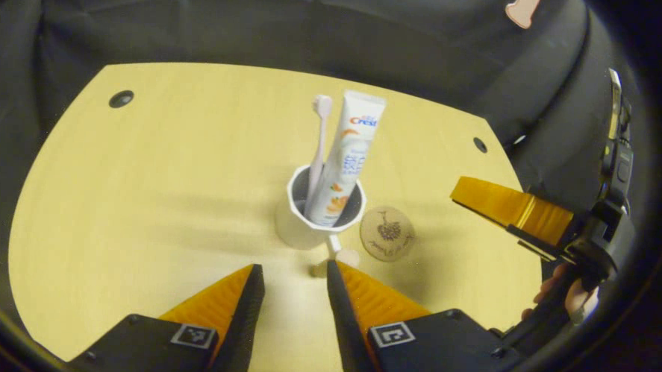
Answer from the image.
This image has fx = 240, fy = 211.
Q: What depth does the camera see the point at x=387, y=276 at? Reply in plain English.
A: Around 30 centimeters.
Q: At what distance from the camera does the point at x=105, y=171 appear? Reply in plain English.
A: The depth is 23 centimeters.
Q: Can you measure the white cup seen at x=302, y=224 to the point at x=333, y=29? Reply in plain English.
A: About 50 centimeters, straight-line.
Q: Work out how far the round coaster seen at x=387, y=233 is from the point at x=313, y=61. Reply in plain English.
A: It's about 48 centimeters.
Q: Camera-wise, the round coaster seen at x=387, y=233 or the white cup seen at x=302, y=224, which is closer? Reply in plain English.
A: the white cup
Q: Depth reading at the point at x=169, y=244? Reply in plain English.
A: 23 centimeters from the camera.
Q: How far is the point at x=313, y=61 from where the picture was taken? Reply in plain English.
A: Somewhere near 51 centimeters.
